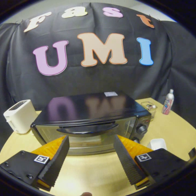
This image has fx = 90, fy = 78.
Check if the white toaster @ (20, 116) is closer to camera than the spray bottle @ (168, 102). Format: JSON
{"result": true}
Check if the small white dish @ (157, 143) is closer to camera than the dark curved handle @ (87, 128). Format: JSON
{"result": false}
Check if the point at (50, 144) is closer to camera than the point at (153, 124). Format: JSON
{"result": true}
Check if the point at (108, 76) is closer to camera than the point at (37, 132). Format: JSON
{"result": false}
